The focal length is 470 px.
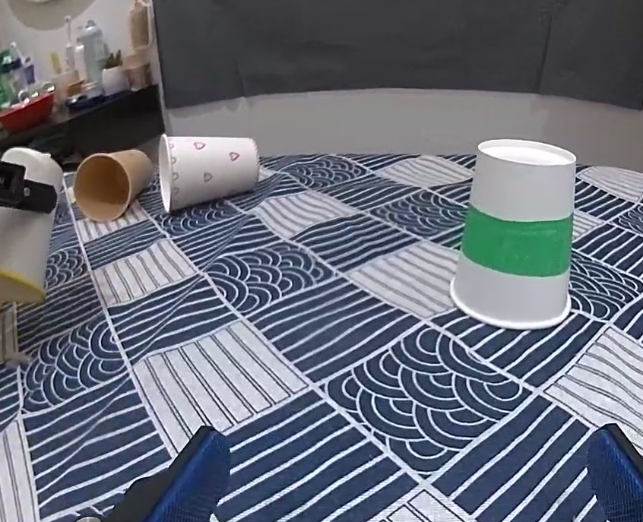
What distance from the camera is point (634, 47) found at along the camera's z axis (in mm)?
766

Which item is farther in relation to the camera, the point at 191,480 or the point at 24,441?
the point at 24,441

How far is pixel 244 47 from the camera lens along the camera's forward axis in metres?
1.014

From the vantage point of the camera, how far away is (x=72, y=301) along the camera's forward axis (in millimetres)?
316

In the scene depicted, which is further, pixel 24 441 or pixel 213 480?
pixel 24 441

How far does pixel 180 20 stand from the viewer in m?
1.023

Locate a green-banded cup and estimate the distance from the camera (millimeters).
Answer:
[514, 234], 220 millimeters

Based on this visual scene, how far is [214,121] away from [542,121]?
0.777 m

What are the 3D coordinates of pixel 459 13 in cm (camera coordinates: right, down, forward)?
(26.3, -52.3, 84.7)

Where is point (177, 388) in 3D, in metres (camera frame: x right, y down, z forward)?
(-0.076, 0.063, 0.226)

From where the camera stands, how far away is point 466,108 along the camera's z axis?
943mm

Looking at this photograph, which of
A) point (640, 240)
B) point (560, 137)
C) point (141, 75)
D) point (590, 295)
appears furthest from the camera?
point (141, 75)

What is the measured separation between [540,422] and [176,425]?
16.6cm

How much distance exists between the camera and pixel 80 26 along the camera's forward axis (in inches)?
42.12

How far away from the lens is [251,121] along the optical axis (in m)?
1.099

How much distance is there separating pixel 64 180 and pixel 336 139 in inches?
24.72

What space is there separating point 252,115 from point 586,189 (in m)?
0.852

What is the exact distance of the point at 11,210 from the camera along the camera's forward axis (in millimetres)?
256
